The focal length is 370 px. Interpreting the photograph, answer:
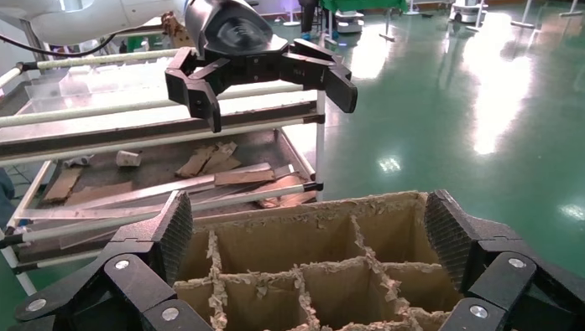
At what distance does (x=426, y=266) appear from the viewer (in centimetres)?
42.3

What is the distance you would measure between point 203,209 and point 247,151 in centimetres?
50.0

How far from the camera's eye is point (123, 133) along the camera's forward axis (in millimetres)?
1044

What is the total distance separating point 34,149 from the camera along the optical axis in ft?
3.17

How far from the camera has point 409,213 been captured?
51.6 cm

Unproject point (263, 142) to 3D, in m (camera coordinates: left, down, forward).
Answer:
(0.145, -0.109, 1.794)

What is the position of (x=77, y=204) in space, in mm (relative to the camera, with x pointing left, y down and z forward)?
(820, 150, 1363)

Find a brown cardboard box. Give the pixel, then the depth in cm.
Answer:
(302,278), 40.7 cm

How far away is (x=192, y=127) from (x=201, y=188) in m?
0.43

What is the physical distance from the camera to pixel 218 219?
0.46 meters

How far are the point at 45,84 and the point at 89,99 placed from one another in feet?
0.63

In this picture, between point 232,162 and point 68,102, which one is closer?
point 68,102

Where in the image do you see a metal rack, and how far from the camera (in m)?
[135,135], 1.055 m

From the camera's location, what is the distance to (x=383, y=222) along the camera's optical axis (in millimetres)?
515

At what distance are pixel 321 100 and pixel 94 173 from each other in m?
1.05

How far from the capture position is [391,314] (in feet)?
1.26

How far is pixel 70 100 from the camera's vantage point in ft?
3.95

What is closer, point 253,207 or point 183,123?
point 183,123

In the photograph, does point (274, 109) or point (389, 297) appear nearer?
point (389, 297)
